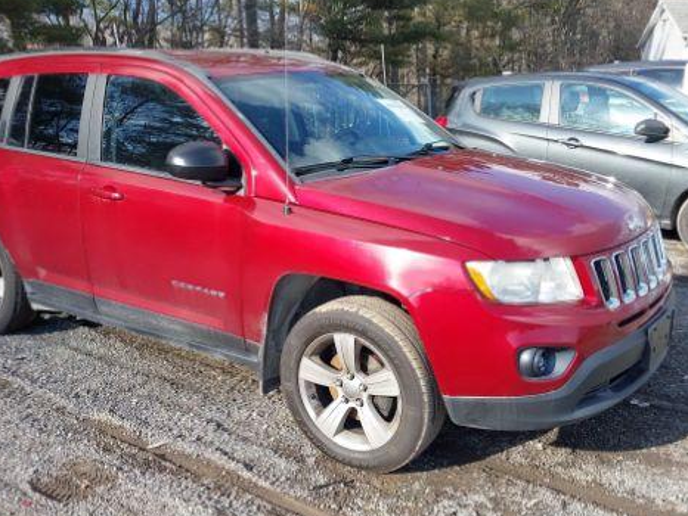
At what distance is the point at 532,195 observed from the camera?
11.9 ft

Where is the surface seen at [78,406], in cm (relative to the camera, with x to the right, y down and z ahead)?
(-140, 78, 414)

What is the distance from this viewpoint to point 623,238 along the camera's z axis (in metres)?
3.49

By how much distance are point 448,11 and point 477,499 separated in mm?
29617

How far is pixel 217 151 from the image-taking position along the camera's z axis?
3649 millimetres

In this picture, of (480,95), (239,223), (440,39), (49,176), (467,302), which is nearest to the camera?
(467,302)

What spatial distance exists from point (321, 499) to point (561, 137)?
5.96m

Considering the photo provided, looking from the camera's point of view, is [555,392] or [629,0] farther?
[629,0]

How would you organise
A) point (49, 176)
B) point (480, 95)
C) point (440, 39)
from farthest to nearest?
point (440, 39), point (480, 95), point (49, 176)

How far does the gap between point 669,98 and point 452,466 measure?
6.18m

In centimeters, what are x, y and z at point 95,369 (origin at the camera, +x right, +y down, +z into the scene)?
(-147, 66, 465)

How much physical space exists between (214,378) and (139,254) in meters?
0.88

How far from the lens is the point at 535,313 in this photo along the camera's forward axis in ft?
10.2

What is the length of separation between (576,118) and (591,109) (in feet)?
0.55

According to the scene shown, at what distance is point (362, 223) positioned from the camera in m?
3.32

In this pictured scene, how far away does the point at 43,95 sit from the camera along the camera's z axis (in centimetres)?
471

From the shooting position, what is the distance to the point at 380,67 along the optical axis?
80.2 ft

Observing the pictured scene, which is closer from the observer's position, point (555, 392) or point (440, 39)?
point (555, 392)

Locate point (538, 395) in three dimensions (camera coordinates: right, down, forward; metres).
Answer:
(0.77, 0.55, 3.13)

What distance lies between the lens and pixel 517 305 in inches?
122

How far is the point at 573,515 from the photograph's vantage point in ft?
10.2

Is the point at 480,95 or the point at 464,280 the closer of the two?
the point at 464,280

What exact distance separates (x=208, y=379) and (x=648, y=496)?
2411 mm
